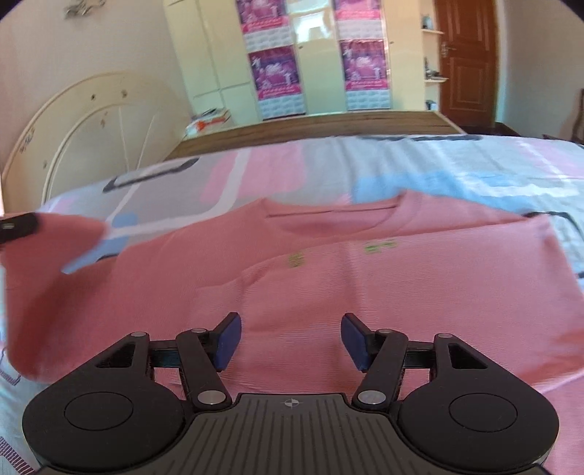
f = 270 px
Which has the lower depth value, the bedsheet at pixel (456, 164) or the brown door at pixel (469, 59)?
The bedsheet.

which one is more distant the small pink ribbed shirt at pixel (383, 278) or the cream headboard at pixel (84, 124)
The cream headboard.

How far is point (319, 379) from where the picture was taken in cm? Roughly is fine.
15cm.

Camera-to-point (369, 443) range in cm? Roughly is fine.
4cm.

What's the 3D distance the small pink ribbed shirt at pixel (383, 278) to the cream headboard at pixel (84, 124) in cm? Roughly is fine.
142cm.

Point (467, 80) vs point (166, 38): how much deeper into the scene is the first in cm? Roughly is fine.
51cm.

